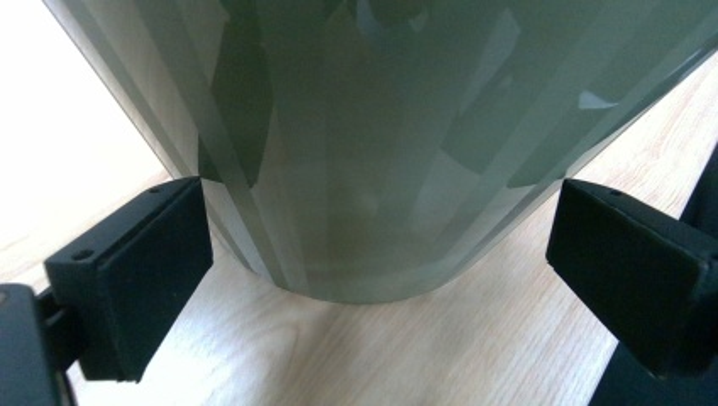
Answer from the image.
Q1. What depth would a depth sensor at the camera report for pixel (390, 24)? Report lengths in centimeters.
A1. Approximately 5.1 cm.

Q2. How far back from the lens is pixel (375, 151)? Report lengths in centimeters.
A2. Approximately 7.3 cm.

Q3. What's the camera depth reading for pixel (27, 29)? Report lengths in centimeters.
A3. Approximately 23.5 cm.

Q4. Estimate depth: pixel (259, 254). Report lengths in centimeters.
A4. Approximately 12.7 cm.

